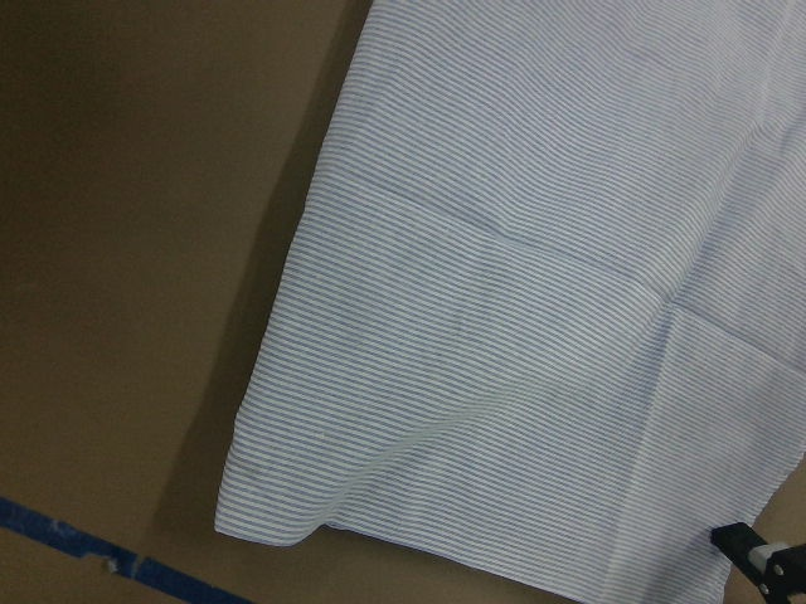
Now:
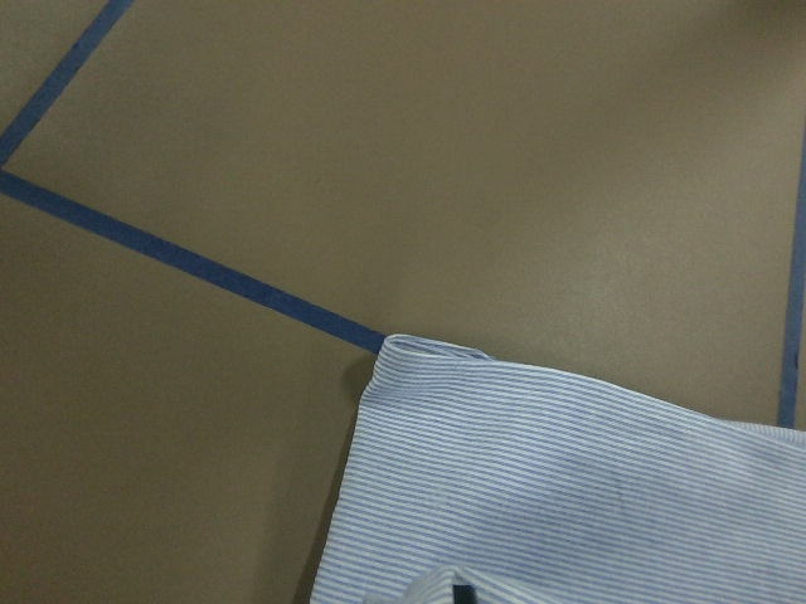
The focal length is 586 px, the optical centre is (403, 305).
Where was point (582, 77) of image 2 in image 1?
out of view
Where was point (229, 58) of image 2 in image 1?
out of view
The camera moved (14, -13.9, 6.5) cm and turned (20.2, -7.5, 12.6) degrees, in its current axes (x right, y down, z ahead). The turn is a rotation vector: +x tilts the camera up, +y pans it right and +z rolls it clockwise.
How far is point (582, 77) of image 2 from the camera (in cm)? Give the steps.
In image 1: out of view, so can't triangulate
Estimated depth: about 35.0 cm
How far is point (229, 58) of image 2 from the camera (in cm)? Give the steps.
In image 1: out of view, so can't triangulate
Estimated depth: about 30.6 cm
